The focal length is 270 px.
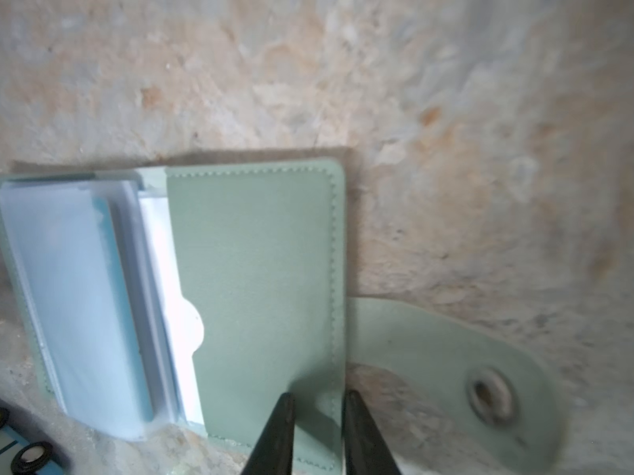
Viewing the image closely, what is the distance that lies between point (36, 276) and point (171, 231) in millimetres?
64

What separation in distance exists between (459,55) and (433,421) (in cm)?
10.1

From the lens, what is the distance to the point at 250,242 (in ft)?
0.287

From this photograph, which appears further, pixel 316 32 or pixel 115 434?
pixel 115 434

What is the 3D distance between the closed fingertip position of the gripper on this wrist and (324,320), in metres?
0.032

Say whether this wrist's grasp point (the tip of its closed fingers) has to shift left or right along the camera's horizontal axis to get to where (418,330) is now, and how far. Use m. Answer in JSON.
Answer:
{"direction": "right", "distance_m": 0.033}

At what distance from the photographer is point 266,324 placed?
0.297 feet

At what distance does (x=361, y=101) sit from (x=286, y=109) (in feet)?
0.075

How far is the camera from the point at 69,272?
99 mm

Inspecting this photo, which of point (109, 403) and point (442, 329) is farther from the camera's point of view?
point (109, 403)

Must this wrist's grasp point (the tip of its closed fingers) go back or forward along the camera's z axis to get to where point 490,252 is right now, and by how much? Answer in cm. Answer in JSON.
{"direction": "back", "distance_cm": 1.7}

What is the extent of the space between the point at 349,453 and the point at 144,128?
124mm

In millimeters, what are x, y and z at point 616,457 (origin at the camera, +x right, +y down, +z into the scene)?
(85, 58, 72)

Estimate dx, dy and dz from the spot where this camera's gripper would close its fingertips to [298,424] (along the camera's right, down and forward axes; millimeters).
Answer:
(-5, 8, 3)

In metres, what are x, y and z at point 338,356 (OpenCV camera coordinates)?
(0.007, 0.037, 0.085)

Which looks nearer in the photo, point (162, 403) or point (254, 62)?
point (254, 62)

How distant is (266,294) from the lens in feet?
0.291

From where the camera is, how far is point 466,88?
7.0 centimetres

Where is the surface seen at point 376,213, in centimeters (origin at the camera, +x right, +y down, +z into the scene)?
(1.8, -0.6, 8.1)

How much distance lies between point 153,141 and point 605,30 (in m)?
0.127

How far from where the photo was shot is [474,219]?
0.074 metres

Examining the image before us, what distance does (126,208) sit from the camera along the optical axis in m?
0.096

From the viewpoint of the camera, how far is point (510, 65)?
0.067 m

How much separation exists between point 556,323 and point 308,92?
92mm

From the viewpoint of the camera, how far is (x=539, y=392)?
7.4 centimetres
